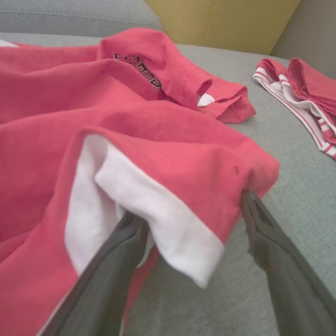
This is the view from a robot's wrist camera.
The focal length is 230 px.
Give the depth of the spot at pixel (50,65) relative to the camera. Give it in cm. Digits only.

15.5

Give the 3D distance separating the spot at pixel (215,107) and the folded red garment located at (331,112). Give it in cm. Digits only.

15.9

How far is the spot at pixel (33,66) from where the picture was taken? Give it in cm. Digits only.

14.8

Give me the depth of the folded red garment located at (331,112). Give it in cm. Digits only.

25.6

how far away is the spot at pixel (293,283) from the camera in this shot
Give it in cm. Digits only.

5.8

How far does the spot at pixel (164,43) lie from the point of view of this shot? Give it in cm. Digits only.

18.1

